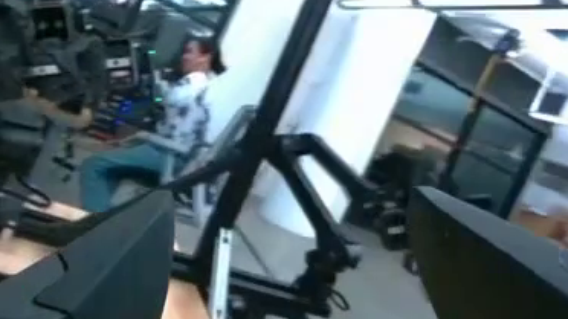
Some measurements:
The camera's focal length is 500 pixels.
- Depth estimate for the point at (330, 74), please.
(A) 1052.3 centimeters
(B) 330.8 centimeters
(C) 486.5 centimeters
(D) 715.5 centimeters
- C
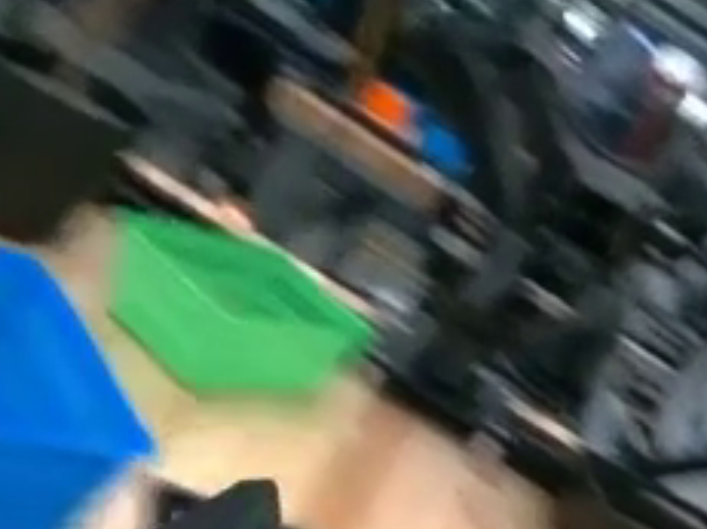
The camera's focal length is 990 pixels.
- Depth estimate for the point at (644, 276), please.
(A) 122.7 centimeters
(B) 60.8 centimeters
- B
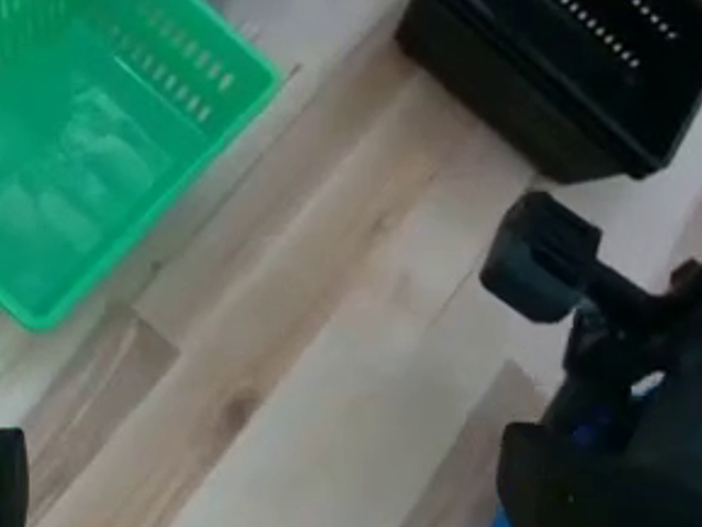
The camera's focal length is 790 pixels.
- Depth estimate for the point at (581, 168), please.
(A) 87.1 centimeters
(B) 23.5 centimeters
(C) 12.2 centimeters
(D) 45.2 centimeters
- D
